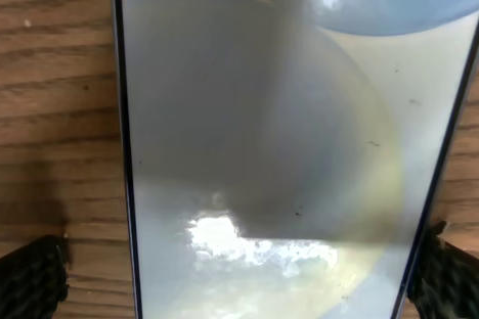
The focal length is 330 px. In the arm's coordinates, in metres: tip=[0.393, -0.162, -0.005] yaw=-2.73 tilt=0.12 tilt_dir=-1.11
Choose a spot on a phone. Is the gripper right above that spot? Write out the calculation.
Phone: at (246, 268)
Spot straight below the gripper: (222, 253)
Gap right in the picture ≈ 0.007 m
Gap up in the picture ≈ -0.004 m
Picture right, in the arm's axes = (cos(yaw), sin(yaw)) = (cos(-2.73), sin(-2.73)) = (-0.916, -0.400)
Picture up, in the arm's axes = (-sin(yaw), cos(yaw)) = (0.400, -0.916)
Move = gap right × picture right + gap up × picture up = 0.007 × (-0.916, -0.400) + (-0.004) × (0.400, -0.916) = (-0.008, 0.001) m
Target = tip + move = (0.393, -0.162) + (-0.008, 0.001) = (0.385, -0.161) m
Distance to move = √((-0.008)² + 0.001²) = 0.008 m
Lined up (within 0.02 m)? 0.008 < 0.02, so yes
